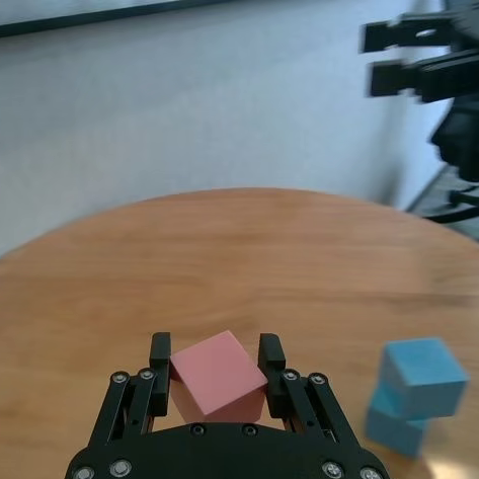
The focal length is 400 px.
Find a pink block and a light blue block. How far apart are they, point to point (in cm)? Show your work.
Pink block: pixel (219, 384), depth ≈ 15.4 cm
Light blue block: pixel (425, 380), depth ≈ 19.8 cm
Gap in the image plane ≈ 10.8 cm
Depth gap = 19.8 − 15.4 = 4.4 cm
Total distance = √(gap in the image plane² + depth gap²) = √(10.8² + 4.4²) = 11.7 cm
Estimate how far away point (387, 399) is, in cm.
22.5
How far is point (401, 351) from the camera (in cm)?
21.4
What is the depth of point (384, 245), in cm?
40.9
